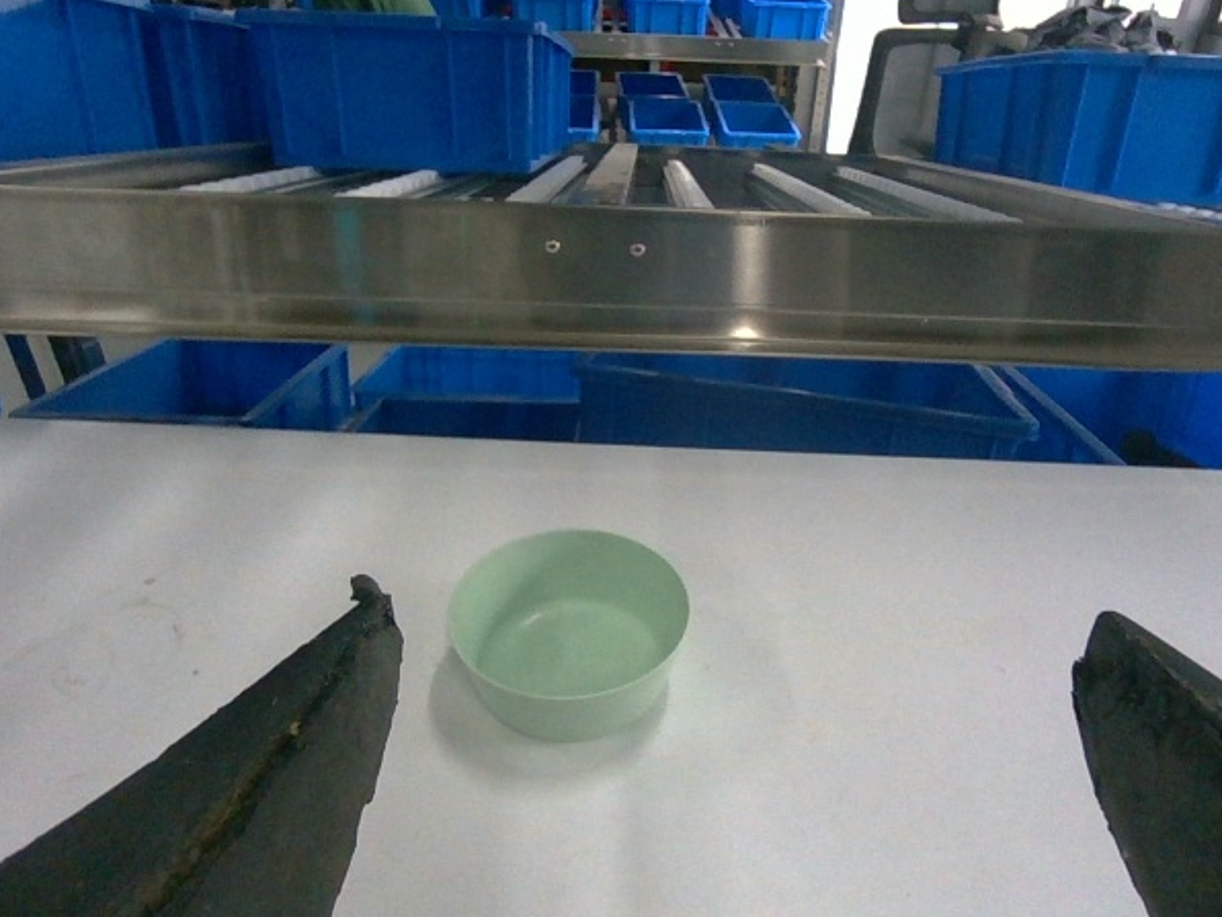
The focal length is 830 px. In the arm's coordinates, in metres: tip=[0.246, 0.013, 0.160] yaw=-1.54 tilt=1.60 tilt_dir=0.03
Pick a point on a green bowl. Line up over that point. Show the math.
Green bowl: pixel (571, 630)
Where the gripper would land: below the image
Error right in the image ≈ -0.059 m
Error up in the image ≈ 0.271 m
Image right, in the arm's axes = (cos(yaw), sin(yaw)) = (cos(-1.54), sin(-1.54)) = (0.031, -1.000)
Image up, in the arm's axes = (-sin(yaw), cos(yaw)) = (1.000, 0.031)
Move = error right × image right + error up × image up = -0.059 × (0.031, -1.000) + 0.271 × (1.000, 0.031) = (0.269, 0.067) m
New position = tip + move = (0.246, 0.013) + (0.269, 0.067) = (0.515, 0.080) m
Distance to move = √(0.269² + 0.067²) = 0.277 m
Lined up already (within 0.02 m)? 0.277 ≥ 0.02, so no
